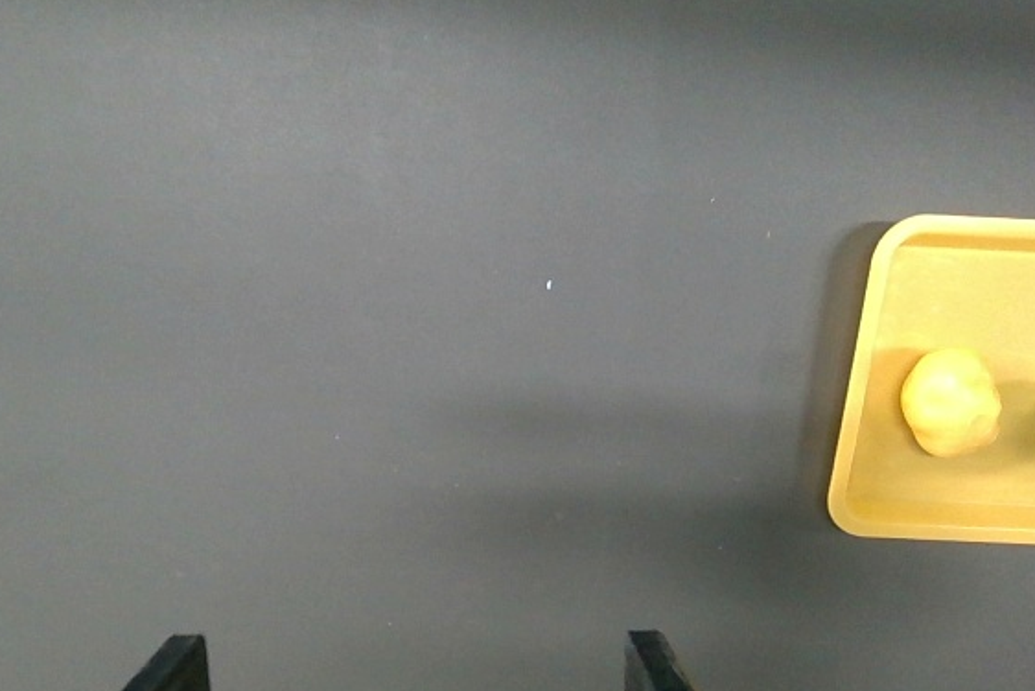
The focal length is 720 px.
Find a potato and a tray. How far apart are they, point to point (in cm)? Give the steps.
Potato: at (951, 404), depth ≈ 54.6 cm
Tray: at (899, 505), depth ≈ 61.8 cm
Difference across the image ≈ 8.8 cm
Depth difference = 61.8 − 54.6 = 7.2 cm
Total distance = √(difference across the image² + depth difference²) = √(8.8² + 7.2²) = 11.4 cm
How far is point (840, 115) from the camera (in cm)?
54.2
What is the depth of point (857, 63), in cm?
53.2
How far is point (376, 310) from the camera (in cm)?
58.6
